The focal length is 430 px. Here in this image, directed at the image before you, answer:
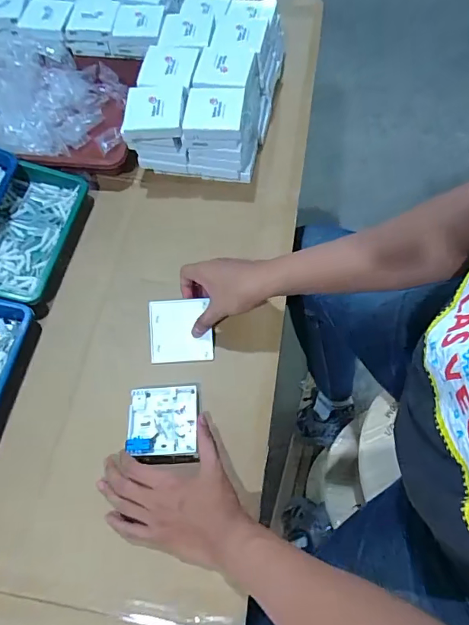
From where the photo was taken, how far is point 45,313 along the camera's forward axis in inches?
24.75

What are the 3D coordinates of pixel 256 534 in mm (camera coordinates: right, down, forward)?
(21, 220, 430)

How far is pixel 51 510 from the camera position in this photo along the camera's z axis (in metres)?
0.531

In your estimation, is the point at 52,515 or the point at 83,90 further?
the point at 83,90

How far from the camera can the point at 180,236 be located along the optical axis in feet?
2.253

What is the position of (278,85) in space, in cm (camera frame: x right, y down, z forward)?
(8.3, -43.0, 82.2)

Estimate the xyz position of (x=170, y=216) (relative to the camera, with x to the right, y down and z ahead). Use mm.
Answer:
(-104, -157, 707)

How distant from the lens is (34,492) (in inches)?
21.30

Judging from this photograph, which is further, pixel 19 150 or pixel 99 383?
pixel 19 150

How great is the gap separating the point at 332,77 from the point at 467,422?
1920 millimetres

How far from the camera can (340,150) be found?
1.786m

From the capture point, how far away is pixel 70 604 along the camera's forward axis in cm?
48.0

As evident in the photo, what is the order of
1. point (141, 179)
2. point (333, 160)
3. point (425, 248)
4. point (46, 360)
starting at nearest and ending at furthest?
point (425, 248) → point (46, 360) → point (141, 179) → point (333, 160)

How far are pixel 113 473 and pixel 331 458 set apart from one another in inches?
21.66

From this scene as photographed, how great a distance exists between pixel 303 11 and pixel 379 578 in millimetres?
1057

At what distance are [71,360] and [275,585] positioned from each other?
0.378 m

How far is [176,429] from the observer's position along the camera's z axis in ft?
1.782

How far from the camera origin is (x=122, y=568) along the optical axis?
49.9 cm

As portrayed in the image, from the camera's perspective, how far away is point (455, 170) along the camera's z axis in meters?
1.910

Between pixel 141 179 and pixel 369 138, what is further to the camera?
pixel 369 138

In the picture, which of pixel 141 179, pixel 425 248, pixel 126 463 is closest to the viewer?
pixel 425 248

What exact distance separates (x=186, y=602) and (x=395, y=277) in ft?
1.403

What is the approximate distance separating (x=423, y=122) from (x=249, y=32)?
140.0 cm
